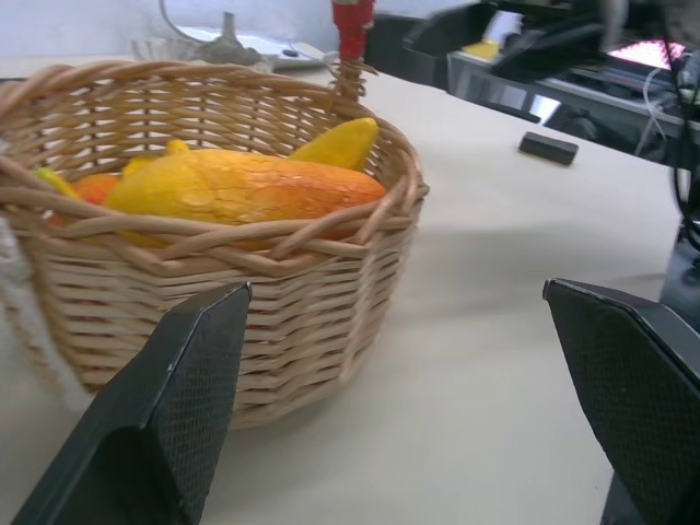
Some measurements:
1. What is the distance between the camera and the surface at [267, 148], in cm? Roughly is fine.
Approx. 30 cm.
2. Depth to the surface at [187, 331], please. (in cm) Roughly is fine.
Approx. 7 cm.
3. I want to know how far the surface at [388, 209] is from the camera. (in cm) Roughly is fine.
Approx. 16 cm.
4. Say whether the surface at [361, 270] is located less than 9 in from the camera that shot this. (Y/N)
Y.
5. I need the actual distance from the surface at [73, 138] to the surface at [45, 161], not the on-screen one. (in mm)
Approx. 22 mm.
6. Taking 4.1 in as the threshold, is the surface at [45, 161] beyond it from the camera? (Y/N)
Y.
